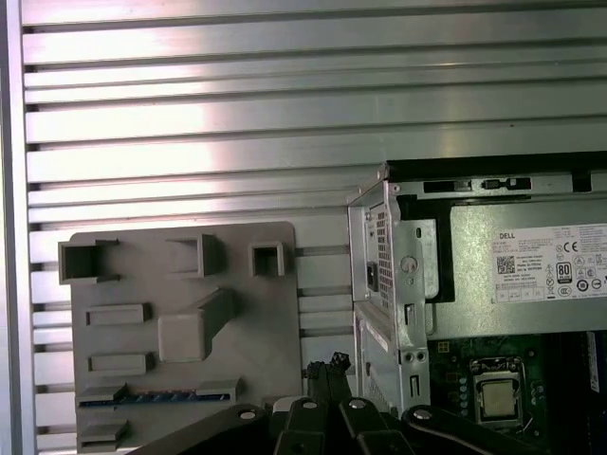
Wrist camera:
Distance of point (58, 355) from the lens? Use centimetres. 37
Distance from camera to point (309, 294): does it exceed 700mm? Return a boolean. false
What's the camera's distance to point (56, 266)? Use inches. 15
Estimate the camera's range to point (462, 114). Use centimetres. 38
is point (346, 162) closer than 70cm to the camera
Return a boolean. true
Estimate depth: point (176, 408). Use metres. 0.36
